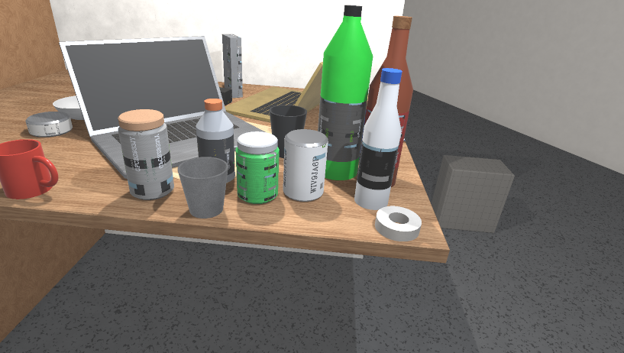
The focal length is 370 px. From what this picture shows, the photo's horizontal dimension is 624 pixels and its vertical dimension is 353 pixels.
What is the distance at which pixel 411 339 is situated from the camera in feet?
4.28

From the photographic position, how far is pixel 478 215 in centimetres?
187.7

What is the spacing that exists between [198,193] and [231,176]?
0.14m

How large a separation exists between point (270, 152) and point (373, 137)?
0.17 meters

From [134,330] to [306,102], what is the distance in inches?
38.78

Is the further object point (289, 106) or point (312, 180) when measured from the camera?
point (289, 106)

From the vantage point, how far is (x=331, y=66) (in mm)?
631

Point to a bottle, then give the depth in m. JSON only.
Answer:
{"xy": [216, 135], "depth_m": 0.632}

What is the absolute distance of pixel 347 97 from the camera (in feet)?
2.11

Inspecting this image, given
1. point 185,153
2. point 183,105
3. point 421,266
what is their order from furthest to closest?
point 421,266 > point 183,105 > point 185,153

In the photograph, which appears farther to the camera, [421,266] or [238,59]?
[421,266]

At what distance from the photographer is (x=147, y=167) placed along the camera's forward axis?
0.58 metres

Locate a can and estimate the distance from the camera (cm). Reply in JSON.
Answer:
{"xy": [305, 164], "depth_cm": 60.4}

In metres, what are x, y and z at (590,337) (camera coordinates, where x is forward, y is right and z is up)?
(1.368, 1.027, -0.594)

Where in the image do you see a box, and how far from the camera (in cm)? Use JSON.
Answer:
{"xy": [232, 63], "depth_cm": 112.1}

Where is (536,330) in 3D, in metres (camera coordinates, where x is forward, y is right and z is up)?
(1.379, 0.838, -0.574)

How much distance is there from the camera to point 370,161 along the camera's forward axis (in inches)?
23.44

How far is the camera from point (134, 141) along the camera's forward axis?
1.832 feet

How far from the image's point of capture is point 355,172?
0.73 m

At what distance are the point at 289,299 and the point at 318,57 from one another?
36.08 inches
